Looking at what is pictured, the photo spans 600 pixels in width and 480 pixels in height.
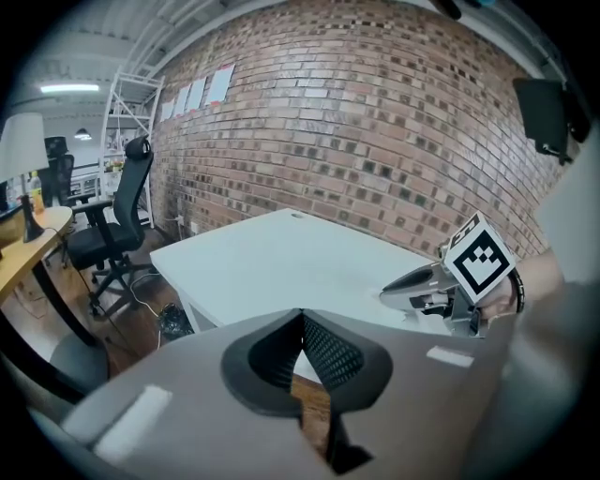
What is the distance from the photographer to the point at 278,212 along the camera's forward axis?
1.949 feet

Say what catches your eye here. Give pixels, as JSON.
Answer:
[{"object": "black office chair", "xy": [111, 225]}]

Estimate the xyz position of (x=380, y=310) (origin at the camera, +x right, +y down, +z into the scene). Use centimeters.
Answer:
(13.6, 12.0, 20.1)

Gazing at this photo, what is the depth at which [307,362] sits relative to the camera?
0.393 ft

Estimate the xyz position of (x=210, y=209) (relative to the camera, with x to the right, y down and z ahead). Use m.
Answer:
(-0.645, -0.216, 0.924)

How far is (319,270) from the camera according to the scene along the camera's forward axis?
0.275 meters

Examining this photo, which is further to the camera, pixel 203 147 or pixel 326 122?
pixel 203 147

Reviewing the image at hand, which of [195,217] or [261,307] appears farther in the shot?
[195,217]

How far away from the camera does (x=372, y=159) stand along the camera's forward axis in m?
0.515

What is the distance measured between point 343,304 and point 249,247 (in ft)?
0.686

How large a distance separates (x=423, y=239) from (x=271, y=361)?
2.491 ft

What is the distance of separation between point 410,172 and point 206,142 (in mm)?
1211

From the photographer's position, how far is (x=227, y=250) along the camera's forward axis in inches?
10.04

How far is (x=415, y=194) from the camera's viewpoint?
492 millimetres

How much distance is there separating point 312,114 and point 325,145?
171 millimetres

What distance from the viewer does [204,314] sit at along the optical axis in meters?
0.139

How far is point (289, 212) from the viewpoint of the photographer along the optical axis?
637 mm

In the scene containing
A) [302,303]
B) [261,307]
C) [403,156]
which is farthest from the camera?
[403,156]
